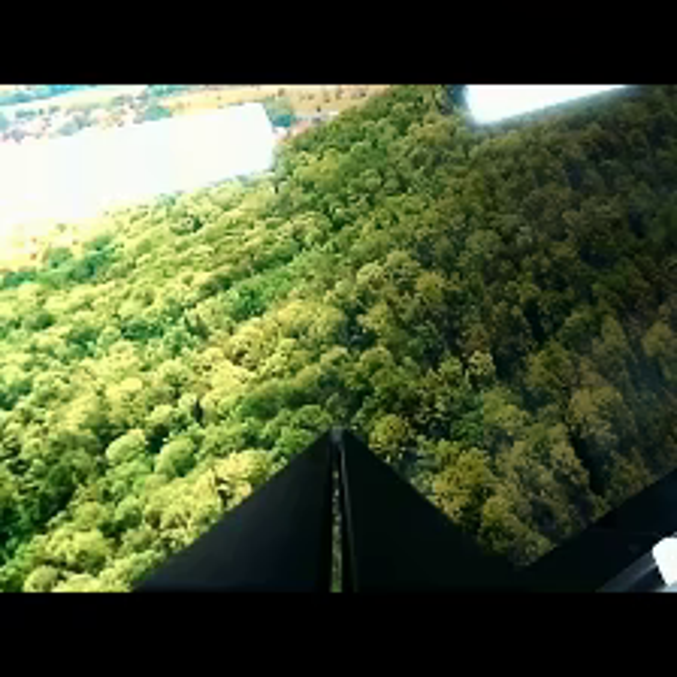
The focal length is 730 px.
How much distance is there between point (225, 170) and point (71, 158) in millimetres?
82

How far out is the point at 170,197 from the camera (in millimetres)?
389

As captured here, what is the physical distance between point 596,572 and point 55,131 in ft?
1.358

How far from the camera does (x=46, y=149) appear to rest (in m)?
0.365

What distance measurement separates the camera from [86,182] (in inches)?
14.62

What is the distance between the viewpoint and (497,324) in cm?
46.4

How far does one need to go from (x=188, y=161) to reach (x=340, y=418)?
0.539 feet

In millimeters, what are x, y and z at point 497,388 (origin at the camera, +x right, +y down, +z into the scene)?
(114, 24, 456)

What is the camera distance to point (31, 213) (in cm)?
35.8

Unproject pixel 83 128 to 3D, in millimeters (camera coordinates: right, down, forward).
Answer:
(-120, -115, 374)

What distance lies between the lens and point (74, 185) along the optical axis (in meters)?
0.368

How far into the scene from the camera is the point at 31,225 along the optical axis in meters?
0.357

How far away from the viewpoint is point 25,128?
14.26 inches

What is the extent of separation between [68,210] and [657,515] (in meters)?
0.422

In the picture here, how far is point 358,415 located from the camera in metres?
0.413

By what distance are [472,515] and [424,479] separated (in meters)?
0.040

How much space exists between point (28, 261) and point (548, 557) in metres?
0.347

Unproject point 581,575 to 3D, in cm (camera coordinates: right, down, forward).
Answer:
(16.8, 14.3, 46.0)
